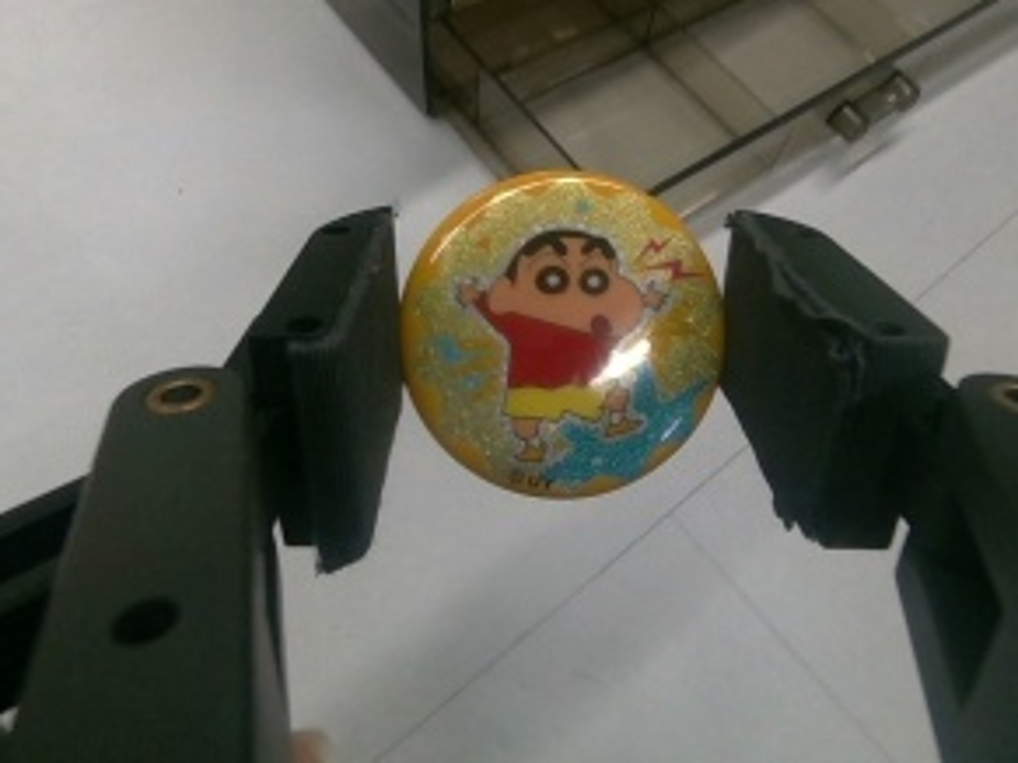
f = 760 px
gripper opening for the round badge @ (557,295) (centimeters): 4.5
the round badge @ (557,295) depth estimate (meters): 0.104
